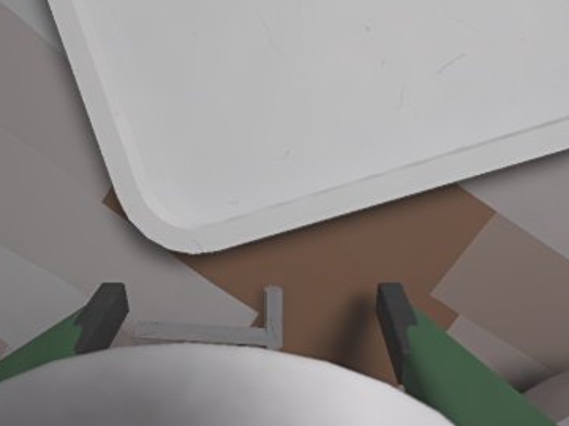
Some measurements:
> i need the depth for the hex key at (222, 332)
It's about 4.8 inches away.
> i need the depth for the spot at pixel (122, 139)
It's about 4.3 inches away.
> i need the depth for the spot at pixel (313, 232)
It's about 4.6 inches away.
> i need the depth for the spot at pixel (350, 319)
It's about 4.8 inches away.
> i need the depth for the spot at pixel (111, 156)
It's about 4.3 inches away.
